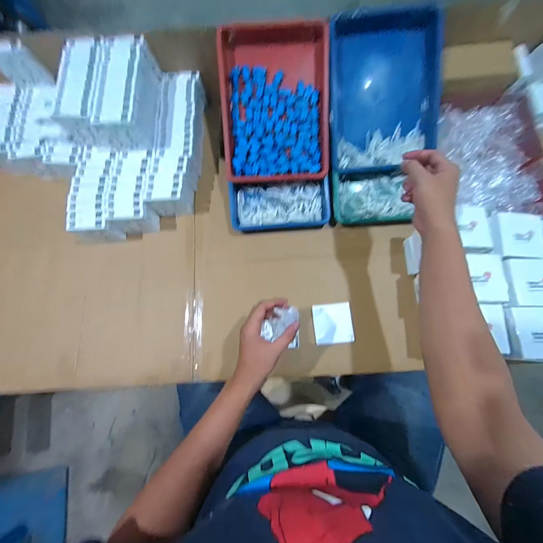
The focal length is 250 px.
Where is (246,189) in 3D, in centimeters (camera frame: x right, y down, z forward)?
(-6.2, -20.6, 63.1)

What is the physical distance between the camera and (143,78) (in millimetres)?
553

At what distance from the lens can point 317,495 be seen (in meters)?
0.25

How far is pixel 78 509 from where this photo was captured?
3.699 ft

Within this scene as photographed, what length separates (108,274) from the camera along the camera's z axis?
0.64 metres

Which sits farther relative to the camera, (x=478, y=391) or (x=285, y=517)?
(x=478, y=391)

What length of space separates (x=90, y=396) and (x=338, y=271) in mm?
1384

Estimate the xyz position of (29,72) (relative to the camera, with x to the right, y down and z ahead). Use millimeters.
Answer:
(-578, -475, 600)

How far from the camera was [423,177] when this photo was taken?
0.39 metres

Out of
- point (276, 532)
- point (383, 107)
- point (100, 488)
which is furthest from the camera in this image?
point (100, 488)

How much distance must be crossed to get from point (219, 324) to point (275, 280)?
0.566 ft

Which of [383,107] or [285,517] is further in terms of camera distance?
[383,107]

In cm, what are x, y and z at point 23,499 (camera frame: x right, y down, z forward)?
(-116.4, 107.0, 117.8)

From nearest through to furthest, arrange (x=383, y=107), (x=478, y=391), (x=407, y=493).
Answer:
(x=407, y=493) < (x=478, y=391) < (x=383, y=107)

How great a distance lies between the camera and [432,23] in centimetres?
55.1

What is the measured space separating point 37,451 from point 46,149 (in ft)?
4.80

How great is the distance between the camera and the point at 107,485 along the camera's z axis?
1.15m

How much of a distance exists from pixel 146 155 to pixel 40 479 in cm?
162.2

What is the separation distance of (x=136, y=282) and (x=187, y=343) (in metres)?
0.21

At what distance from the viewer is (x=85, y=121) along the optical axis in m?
0.52

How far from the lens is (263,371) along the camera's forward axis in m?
0.42

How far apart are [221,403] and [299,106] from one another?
632mm

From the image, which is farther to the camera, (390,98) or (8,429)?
(8,429)
